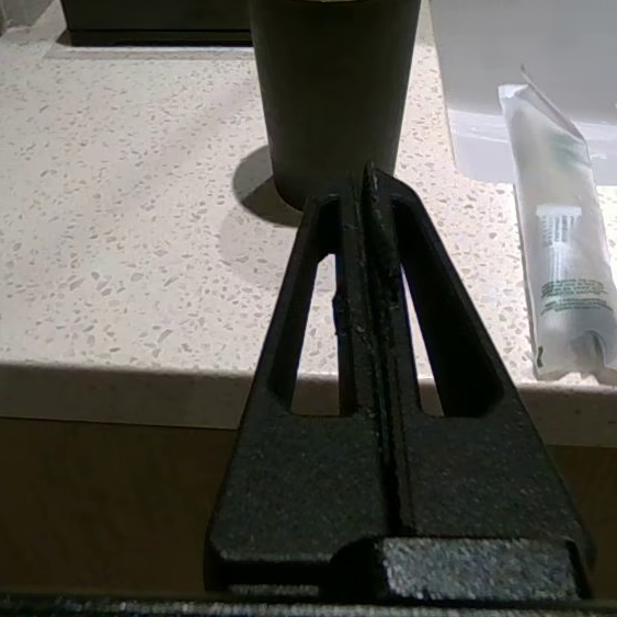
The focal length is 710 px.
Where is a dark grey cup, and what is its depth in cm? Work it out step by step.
Position in the image: (333, 63)
Endpoints: (259, 80), (412, 57)
Size in the image = sqrt((412 - 259)**2 + (80 - 57)**2) = 155 px
Real size ~ 6.8 cm
Distance = focal length * real size / size in the image = 710 * 6.8 / 155 = 31.1 cm
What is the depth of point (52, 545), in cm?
42.8
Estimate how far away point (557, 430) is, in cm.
28.6
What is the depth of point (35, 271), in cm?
33.2
